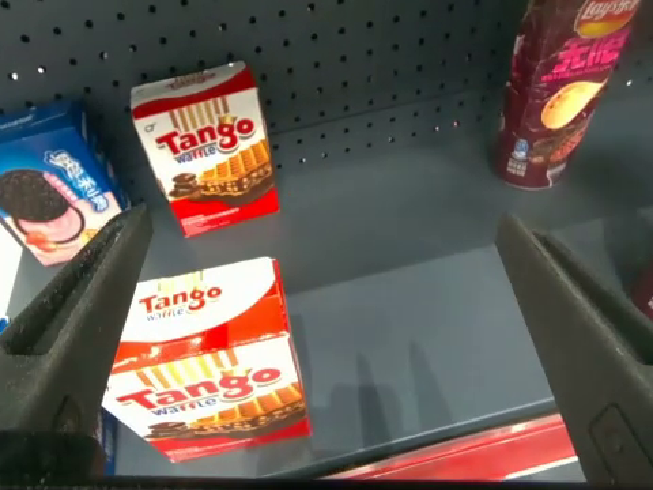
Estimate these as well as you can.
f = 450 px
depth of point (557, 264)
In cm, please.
10.1cm.

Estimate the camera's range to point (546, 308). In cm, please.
10.3cm.

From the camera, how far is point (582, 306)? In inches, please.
3.5in.

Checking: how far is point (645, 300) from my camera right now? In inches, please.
13.2in.

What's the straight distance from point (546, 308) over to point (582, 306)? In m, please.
0.013m.

